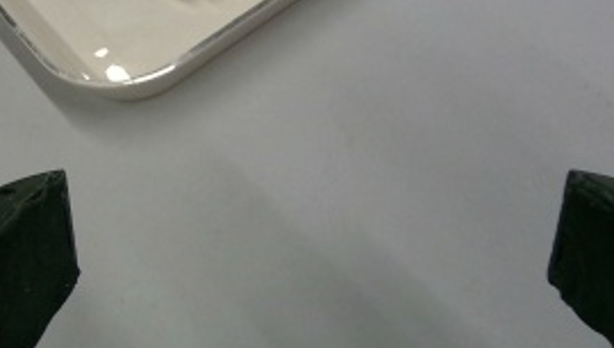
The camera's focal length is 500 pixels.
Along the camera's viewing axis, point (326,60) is 17.5 centimeters out.
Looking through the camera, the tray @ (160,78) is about 14.8 centimeters away.
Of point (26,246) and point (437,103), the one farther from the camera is point (437,103).
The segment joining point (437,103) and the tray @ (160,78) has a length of 9.2 centimeters.
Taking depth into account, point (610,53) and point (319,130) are 11.1 centimeters apart.
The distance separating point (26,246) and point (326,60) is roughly 12.6 centimeters.
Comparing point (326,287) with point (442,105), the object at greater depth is point (442,105).
